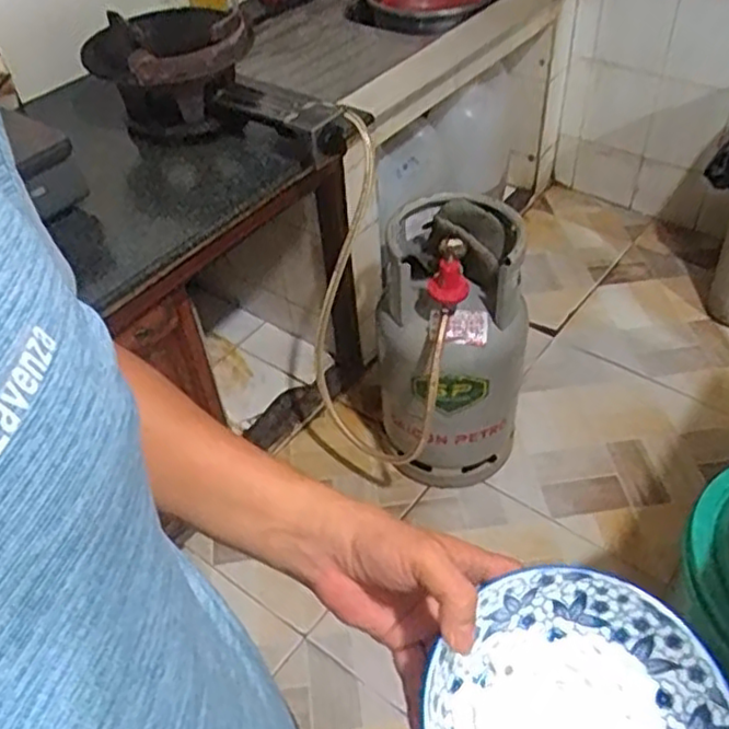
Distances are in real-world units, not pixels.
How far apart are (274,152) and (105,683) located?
3.787 ft

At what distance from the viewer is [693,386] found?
168.1 cm

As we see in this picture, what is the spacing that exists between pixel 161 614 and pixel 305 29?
1936mm

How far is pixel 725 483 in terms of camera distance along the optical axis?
92.7 centimetres

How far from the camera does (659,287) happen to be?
1851mm

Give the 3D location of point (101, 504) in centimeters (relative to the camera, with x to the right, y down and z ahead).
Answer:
(-8.1, 4.3, 22.5)

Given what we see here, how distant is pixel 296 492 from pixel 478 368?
0.950m

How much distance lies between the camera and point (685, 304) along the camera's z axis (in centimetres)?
180.7

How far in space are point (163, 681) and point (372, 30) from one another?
190.5 centimetres

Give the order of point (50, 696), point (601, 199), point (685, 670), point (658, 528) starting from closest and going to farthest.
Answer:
point (50, 696) < point (685, 670) < point (658, 528) < point (601, 199)

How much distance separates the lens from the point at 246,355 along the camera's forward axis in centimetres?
185.9

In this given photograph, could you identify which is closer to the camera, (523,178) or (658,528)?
(658,528)

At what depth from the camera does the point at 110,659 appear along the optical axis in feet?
0.737

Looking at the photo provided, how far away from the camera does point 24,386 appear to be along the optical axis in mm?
211

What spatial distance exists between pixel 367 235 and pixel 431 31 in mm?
666

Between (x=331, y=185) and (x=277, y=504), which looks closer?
(x=277, y=504)

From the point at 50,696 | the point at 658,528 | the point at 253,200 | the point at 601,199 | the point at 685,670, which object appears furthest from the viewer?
the point at 601,199

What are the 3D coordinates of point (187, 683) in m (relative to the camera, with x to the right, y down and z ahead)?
(-0.063, 0.113, 0.262)

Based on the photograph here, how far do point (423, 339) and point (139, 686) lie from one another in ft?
3.701

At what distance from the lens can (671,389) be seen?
1691 millimetres

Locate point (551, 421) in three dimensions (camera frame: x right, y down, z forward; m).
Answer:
(0.424, 0.130, 1.671)

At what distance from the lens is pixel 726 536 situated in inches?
34.90

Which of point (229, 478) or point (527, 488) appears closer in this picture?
point (229, 478)
